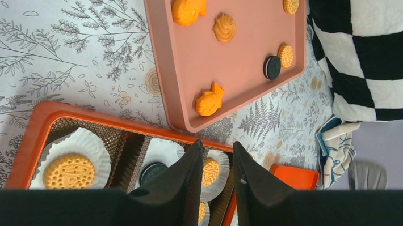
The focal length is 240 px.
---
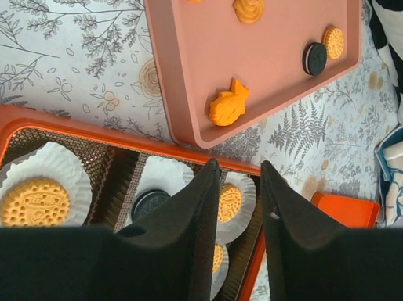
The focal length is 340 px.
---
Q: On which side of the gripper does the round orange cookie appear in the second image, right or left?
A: left
